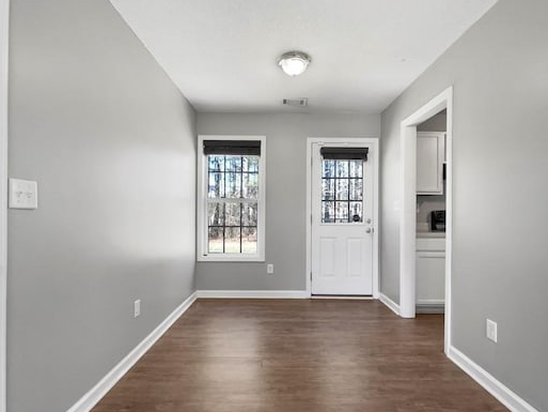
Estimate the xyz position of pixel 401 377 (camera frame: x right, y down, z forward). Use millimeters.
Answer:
(855, 1153, 2136)

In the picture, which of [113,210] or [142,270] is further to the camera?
[142,270]

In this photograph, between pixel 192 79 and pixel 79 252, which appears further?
pixel 192 79

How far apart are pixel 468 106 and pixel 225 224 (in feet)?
9.91

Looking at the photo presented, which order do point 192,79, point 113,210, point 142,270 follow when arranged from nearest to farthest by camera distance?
point 113,210
point 142,270
point 192,79

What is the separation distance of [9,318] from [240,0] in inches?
82.3

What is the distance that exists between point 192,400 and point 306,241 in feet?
8.93

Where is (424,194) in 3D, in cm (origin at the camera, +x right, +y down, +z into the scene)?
(177, -13, 387)

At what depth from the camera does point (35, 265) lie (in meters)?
1.42

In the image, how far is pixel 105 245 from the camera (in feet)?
6.51

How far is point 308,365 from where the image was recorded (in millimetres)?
2295

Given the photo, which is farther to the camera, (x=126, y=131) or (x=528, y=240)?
(x=126, y=131)

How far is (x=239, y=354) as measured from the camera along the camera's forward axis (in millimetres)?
2474

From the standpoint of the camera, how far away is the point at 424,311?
3655mm

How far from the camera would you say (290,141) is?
4371 millimetres

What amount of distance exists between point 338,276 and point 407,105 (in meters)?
2.22

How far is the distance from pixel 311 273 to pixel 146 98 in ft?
9.31

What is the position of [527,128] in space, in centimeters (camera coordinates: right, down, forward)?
(137, -41, 180)

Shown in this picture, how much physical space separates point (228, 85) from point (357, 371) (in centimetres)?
289

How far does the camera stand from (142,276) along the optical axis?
99.7 inches

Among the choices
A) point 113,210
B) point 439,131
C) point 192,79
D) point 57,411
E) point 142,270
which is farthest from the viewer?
point 439,131

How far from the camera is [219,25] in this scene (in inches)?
93.9

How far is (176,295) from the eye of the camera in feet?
11.2
